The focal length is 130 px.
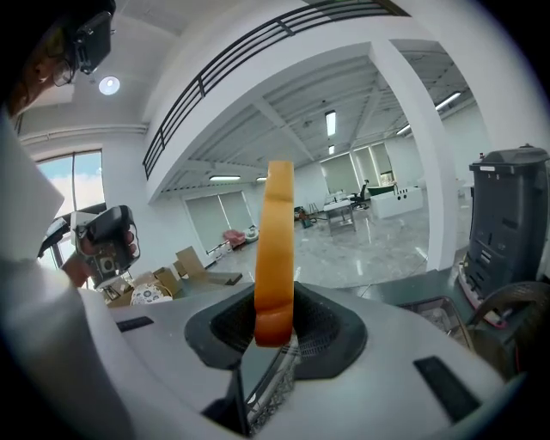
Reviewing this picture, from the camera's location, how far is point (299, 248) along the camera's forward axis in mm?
3436

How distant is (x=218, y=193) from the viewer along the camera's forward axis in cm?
508.4

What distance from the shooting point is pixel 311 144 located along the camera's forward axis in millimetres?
3758

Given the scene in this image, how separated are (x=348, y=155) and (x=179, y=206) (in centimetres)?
694.8

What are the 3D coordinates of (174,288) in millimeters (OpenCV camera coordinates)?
(-2546, 1753, 2540)

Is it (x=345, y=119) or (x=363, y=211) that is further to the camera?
(x=363, y=211)

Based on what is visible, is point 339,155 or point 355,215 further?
point 339,155

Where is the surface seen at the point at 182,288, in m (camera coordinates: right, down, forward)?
(-2.469, 1.841, 2.747)

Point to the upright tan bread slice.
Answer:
[278,250]

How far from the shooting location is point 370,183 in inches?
199.67

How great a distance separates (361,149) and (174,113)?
661.5 cm

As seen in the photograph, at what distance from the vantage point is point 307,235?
414.7 centimetres

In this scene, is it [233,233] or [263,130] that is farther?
[233,233]

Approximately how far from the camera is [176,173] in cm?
249.8

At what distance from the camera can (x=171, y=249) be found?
10.229 ft

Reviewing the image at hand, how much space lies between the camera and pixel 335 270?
2.136m

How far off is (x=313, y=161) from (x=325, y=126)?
9.392 ft

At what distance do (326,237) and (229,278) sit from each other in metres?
2.759
